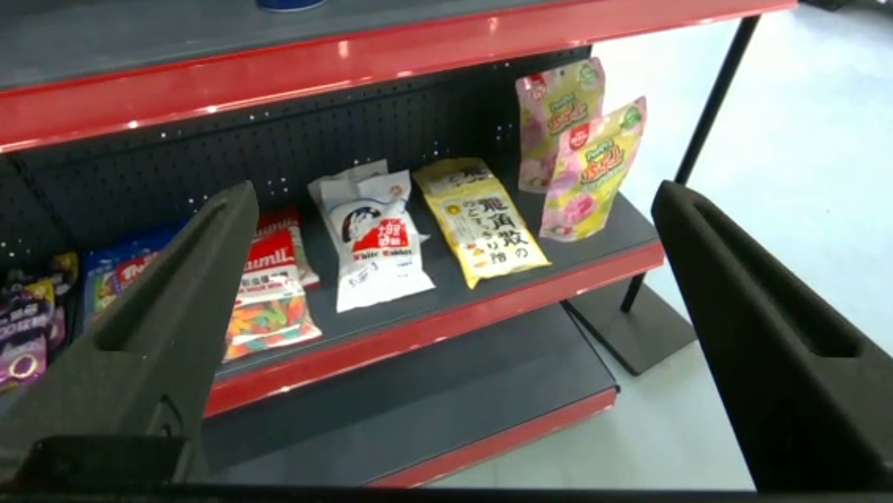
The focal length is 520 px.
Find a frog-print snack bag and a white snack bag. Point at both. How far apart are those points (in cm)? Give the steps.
Frog-print snack bag: at (598, 146), depth ≈ 74.8 cm
White snack bag: at (373, 231), depth ≈ 77.9 cm
Offset in the image plane ≈ 35.0 cm
Depth offset = 77.9 − 74.8 = 3.1 cm
Straight-line distance = √(offset in the image plane² + depth offset²) = √(35.0² + 3.1²) = 35.1 cm
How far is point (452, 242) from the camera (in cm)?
81.6
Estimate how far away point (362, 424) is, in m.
1.076
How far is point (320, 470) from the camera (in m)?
1.014
